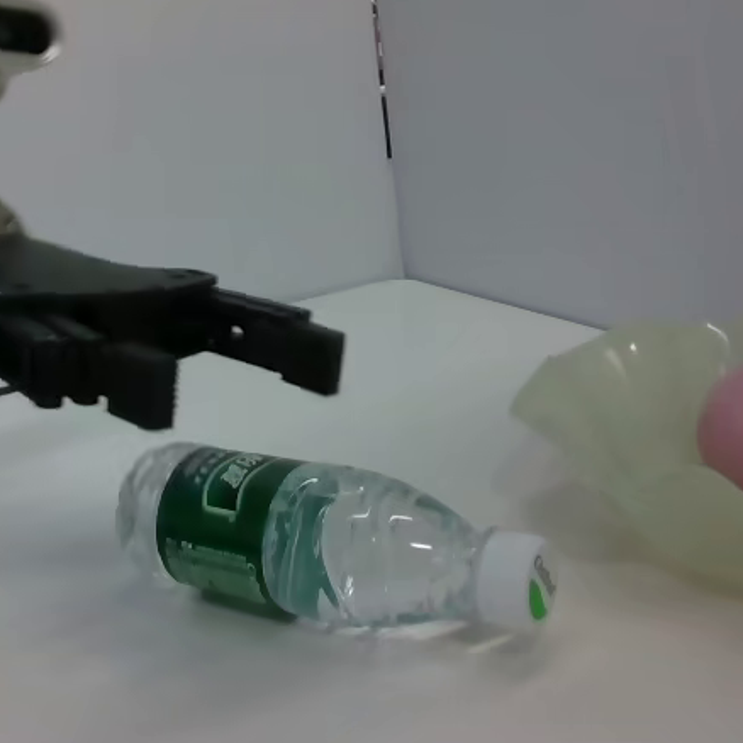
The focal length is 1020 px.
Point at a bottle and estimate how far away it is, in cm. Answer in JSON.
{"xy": [333, 545], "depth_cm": 37.0}
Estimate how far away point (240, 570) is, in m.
0.39
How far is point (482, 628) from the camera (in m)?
0.38
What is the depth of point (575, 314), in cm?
72.2
